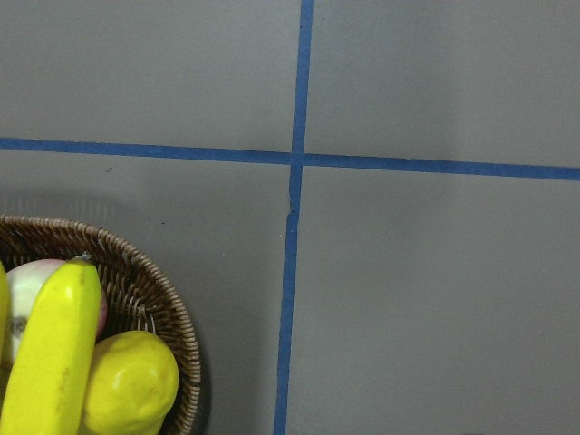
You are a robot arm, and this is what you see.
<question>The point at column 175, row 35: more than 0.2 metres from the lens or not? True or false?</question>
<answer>True.</answer>
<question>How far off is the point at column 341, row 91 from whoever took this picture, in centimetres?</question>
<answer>Approximately 34.5 centimetres.</answer>
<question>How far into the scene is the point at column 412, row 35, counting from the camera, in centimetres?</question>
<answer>Approximately 34.1 centimetres.</answer>
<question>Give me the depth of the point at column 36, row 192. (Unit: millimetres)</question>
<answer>Approximately 361 millimetres.</answer>
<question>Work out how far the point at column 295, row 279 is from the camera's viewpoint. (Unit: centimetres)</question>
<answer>Approximately 34.8 centimetres.</answer>
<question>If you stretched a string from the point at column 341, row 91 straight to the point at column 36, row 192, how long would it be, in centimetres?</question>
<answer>Approximately 27.4 centimetres.</answer>
